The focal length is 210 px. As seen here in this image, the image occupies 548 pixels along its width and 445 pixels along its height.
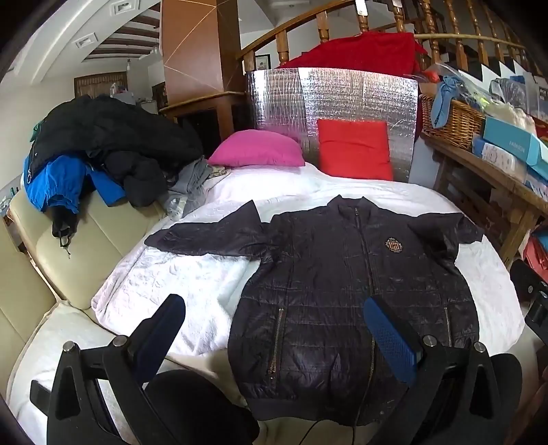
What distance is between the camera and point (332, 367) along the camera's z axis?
269mm

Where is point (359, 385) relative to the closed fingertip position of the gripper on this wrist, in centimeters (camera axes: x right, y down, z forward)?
(13.3, 19.7, 11.1)

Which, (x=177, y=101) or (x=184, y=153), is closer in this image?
(x=184, y=153)

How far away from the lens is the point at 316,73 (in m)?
0.880

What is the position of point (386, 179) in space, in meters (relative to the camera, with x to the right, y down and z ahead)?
(0.569, -0.279, 0.922)

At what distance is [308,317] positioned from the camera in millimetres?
339

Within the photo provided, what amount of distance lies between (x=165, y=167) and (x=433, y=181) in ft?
4.982

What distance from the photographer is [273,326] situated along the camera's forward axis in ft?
1.093

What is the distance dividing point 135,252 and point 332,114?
3.796 feet

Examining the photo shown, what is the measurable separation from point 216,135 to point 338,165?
0.658 m

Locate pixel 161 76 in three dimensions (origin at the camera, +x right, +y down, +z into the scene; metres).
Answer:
(-2.589, -3.676, 3.305)

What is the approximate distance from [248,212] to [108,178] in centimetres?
49.0

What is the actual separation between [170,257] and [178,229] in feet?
0.351

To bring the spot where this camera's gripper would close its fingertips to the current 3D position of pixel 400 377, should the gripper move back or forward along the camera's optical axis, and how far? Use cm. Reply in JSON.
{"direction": "back", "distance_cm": 7.1}

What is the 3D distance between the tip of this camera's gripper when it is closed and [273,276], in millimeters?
287

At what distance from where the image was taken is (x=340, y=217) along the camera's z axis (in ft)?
1.864

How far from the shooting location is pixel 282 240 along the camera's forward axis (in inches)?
19.35

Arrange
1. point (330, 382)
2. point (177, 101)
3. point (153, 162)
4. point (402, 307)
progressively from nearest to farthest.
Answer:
point (330, 382)
point (402, 307)
point (153, 162)
point (177, 101)

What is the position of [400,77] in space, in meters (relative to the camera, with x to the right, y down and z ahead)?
(0.697, -0.863, 0.740)

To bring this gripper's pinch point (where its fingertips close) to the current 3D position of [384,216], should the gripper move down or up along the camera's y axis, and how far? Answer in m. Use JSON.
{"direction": "up", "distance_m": 0.090}

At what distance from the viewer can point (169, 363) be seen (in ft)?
1.035

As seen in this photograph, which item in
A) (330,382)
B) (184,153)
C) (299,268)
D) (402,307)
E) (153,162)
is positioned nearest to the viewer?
(330,382)

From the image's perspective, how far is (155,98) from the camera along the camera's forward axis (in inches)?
141.52

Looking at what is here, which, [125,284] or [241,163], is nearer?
[125,284]

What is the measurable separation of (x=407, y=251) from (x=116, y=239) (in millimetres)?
833

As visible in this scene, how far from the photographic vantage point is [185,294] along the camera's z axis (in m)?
0.422
